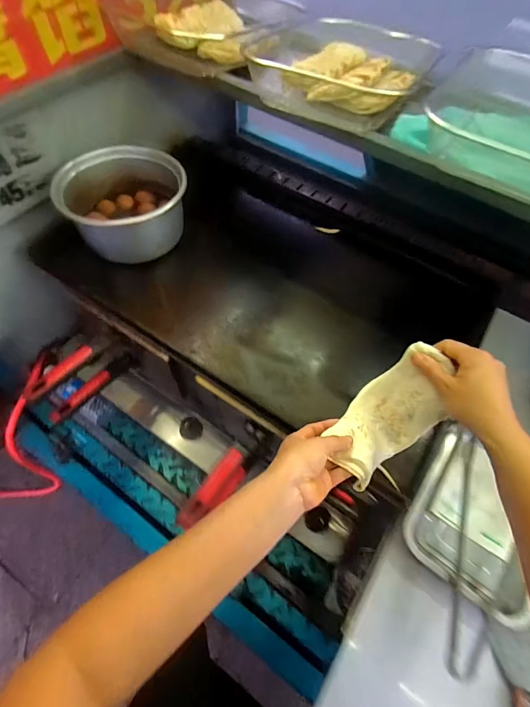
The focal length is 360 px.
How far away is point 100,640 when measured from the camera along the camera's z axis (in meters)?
0.255

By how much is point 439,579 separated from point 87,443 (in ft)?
2.523

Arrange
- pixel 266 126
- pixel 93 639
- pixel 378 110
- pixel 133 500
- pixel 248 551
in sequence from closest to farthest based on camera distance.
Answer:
1. pixel 93 639
2. pixel 248 551
3. pixel 378 110
4. pixel 133 500
5. pixel 266 126

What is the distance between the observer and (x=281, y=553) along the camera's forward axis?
2.504 feet

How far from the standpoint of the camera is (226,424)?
71.7cm

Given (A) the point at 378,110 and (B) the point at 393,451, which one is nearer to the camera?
(B) the point at 393,451

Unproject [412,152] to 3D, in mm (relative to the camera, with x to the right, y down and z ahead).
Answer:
(227, -310, 546)

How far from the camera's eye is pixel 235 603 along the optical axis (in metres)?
0.709

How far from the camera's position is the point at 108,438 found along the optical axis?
86.6 cm

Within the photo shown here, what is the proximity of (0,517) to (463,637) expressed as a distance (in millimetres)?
1498

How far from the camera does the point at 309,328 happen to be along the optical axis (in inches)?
27.07

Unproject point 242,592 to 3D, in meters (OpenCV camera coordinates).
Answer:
(-0.045, 0.488, 0.726)

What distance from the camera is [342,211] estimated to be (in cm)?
81.4

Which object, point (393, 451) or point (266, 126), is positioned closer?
point (393, 451)

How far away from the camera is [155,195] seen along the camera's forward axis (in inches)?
31.84

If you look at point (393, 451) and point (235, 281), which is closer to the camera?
point (393, 451)

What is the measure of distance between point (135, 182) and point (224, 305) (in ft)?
1.107

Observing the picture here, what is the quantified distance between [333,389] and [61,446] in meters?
0.697

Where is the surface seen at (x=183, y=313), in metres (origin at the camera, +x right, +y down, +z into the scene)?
(-0.165, -0.081, 0.721)

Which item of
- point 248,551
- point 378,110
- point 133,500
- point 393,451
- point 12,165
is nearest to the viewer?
point 248,551

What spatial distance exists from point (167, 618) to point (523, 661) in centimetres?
46.9

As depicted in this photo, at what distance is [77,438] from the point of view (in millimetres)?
861

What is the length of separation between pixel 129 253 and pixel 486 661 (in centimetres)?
85.6
